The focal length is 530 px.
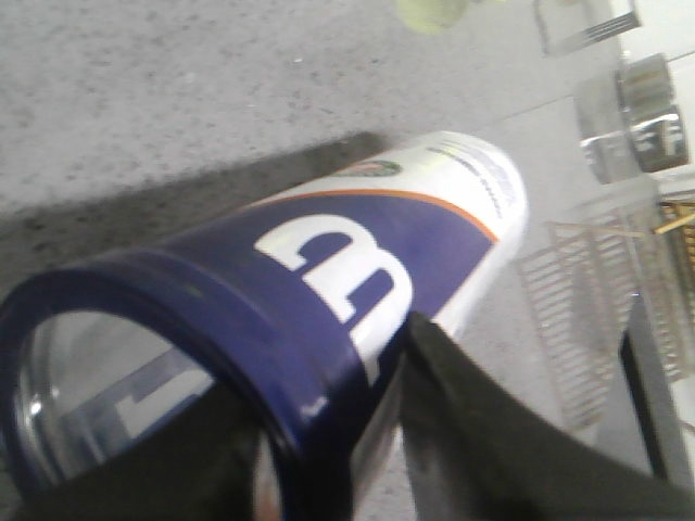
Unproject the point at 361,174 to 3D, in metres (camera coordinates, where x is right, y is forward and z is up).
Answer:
(0.004, 0.162, 0.019)

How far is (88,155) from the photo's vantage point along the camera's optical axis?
0.156m

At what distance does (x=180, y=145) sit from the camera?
183mm

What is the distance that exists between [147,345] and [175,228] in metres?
0.047

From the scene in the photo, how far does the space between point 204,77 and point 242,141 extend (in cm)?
2.7

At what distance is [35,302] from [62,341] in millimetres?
26

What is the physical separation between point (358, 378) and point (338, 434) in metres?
0.011

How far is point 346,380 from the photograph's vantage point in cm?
9.8

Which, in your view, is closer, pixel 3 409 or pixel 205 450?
pixel 205 450

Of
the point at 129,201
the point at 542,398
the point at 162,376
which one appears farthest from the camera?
the point at 542,398

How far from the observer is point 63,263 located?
14.4cm

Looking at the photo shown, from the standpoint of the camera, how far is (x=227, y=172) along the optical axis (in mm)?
197

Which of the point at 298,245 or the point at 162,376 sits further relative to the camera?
the point at 162,376

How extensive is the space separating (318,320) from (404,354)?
0.022 metres

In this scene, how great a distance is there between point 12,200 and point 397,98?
22.8 centimetres

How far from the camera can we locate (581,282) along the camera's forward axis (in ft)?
1.837

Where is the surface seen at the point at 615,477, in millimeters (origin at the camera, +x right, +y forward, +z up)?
(32, 64, -29)

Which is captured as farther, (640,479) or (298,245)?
(298,245)

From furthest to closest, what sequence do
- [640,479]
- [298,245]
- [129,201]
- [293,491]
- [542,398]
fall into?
[542,398]
[129,201]
[298,245]
[293,491]
[640,479]

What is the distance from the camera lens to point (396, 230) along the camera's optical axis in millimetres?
138

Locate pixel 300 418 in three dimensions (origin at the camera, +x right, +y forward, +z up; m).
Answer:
(-0.008, 0.086, -0.029)

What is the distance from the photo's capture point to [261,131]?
0.217m

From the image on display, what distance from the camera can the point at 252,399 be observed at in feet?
0.274
